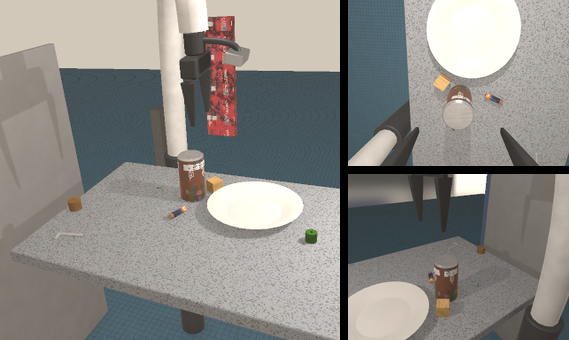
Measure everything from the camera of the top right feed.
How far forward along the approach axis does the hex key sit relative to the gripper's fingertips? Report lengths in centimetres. Approx. 20.4 centimetres.
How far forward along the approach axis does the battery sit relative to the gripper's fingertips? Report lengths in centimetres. Approx. 20.2 centimetres.
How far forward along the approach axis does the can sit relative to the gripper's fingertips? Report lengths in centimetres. Approx. 9.7 centimetres.
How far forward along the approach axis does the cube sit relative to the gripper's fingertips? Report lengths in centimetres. Approx. 18.9 centimetres.
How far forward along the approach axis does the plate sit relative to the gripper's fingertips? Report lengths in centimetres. Approx. 21.5 centimetres.
